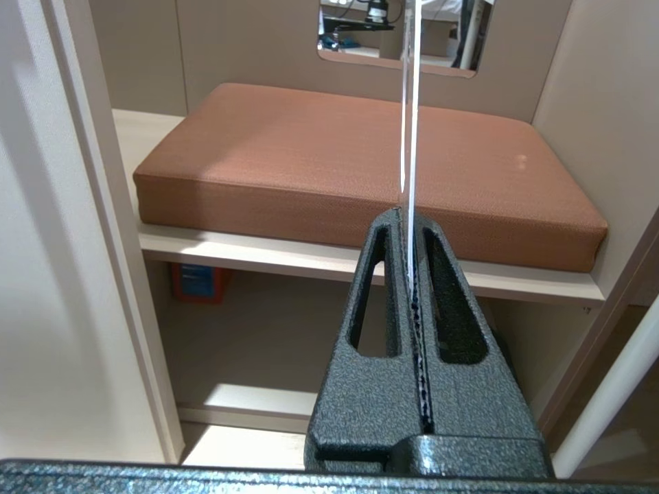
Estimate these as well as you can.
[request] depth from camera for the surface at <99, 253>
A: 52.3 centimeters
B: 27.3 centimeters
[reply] A
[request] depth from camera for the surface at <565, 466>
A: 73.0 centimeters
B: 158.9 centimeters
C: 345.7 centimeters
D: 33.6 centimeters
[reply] A
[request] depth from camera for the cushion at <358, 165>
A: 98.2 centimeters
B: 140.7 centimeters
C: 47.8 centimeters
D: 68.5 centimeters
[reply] D
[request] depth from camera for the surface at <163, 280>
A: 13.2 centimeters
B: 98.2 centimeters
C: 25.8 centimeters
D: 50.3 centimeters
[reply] B
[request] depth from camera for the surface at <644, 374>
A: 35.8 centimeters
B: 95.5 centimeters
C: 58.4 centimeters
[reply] C
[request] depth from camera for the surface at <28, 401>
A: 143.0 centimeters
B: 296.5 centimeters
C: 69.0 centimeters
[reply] C
